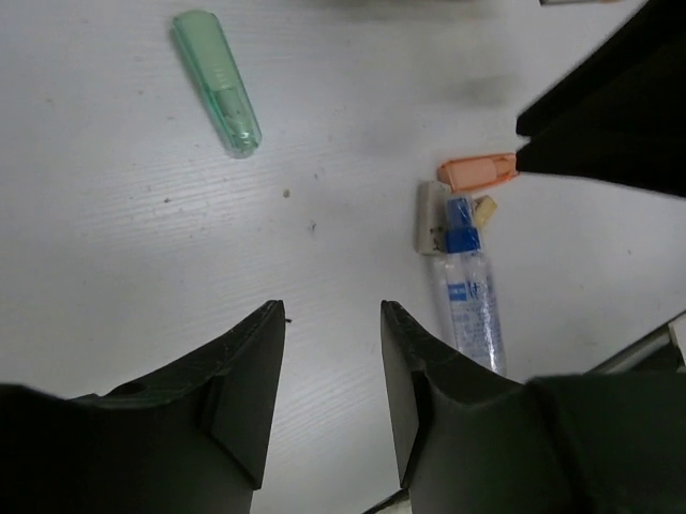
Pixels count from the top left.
In this image, which is closer: the point at (x=211, y=413) or the tube at pixel (x=472, y=305)? Reply in plain English.
=> The point at (x=211, y=413), I think.
In this image, which is closer: the point at (x=302, y=76) or the green highlighter at pixel (x=217, y=85)? Reply in plain English.
=> The green highlighter at pixel (x=217, y=85), I think.
In this image, which is closer: the point at (x=140, y=148) or the point at (x=369, y=335)? Reply in plain English.
=> The point at (x=140, y=148), I think.
What's the z-distance of the eraser at pixel (x=431, y=217) from the camera, in centimeters? Reply in plain English.
=> 30.1 cm.
The point at (x=368, y=432) is how far from the camera, in centimeters? Reply in plain English.
=> Estimated at 27.1 cm.
what is distance of the point at (x=328, y=481) to the camera
Report lengths in centimeters. Reply in plain English.
=> Somewhere near 25.6 cm.
Tell me if the point at (x=317, y=302) is nearer to the camera than 56 cm.
=> yes
